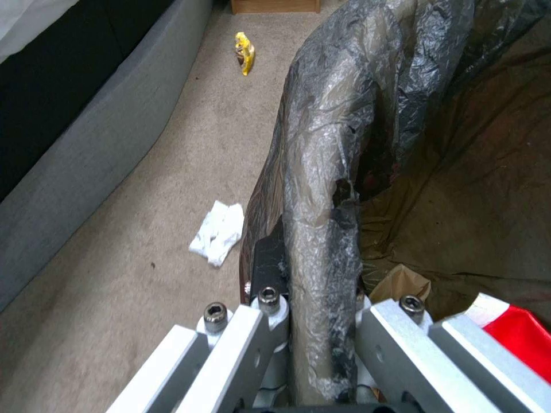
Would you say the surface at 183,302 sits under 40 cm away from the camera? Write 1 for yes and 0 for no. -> 0
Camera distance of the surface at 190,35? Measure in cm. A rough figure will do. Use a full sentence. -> The camera sees the surface at 190,35 at a depth of 103 cm.
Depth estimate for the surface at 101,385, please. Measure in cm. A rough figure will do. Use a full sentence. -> Judging by eye, the surface at 101,385 is 50 cm from the camera.
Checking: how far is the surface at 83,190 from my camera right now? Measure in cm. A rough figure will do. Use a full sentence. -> The camera's distance to the surface at 83,190 comes out to 67 cm.
